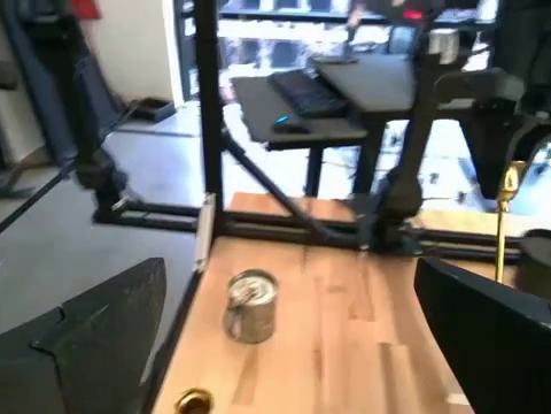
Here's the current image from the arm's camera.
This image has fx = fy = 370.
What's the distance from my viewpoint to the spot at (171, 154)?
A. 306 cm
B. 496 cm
A
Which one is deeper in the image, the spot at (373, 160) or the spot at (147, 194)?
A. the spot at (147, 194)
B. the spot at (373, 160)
A
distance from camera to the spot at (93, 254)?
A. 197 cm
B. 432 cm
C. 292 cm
A
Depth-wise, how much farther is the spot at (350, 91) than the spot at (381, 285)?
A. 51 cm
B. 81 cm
A
